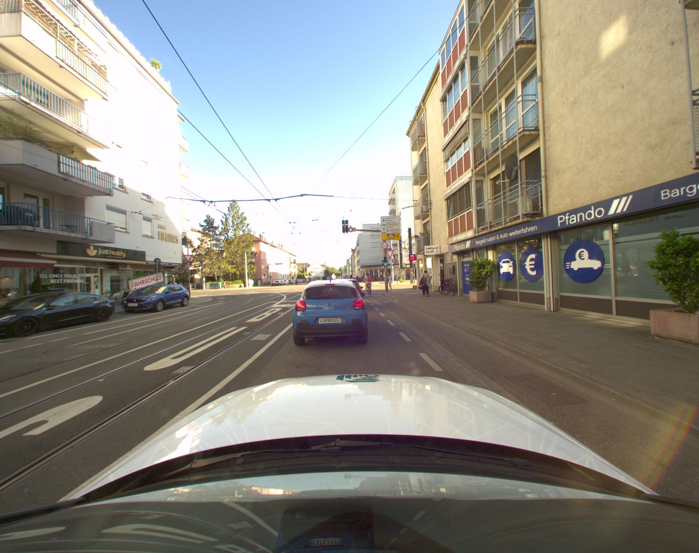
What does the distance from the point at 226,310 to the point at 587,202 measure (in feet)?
48.2

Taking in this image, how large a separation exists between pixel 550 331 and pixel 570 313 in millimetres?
2623

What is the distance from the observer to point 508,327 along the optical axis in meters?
6.45

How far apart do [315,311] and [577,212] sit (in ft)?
23.2

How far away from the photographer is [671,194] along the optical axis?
15.7 feet

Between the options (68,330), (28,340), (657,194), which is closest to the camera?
(657,194)

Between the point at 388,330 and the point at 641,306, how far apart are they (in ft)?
18.8

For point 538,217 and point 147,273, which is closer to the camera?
point 538,217

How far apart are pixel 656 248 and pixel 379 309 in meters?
8.84

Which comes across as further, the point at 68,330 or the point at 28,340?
the point at 68,330

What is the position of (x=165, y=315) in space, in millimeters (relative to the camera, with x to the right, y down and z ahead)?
(-9171, 1950, 12736)

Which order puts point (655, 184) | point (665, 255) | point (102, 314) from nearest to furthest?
point (665, 255), point (655, 184), point (102, 314)

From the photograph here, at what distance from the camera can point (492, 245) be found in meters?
11.4

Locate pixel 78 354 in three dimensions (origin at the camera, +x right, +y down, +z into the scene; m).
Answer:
(-6.19, 1.76, 5.86)

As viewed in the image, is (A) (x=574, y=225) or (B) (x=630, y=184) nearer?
(B) (x=630, y=184)

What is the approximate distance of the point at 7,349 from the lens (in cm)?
691

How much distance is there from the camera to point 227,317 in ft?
35.9

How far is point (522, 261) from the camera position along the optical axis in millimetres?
9666

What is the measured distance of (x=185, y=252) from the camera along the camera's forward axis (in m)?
26.2

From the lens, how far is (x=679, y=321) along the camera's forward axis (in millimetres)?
4444

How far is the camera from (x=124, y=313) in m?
14.6

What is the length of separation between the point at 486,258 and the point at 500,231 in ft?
4.82

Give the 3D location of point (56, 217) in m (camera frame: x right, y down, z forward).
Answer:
(-16.83, -3.22, 14.76)
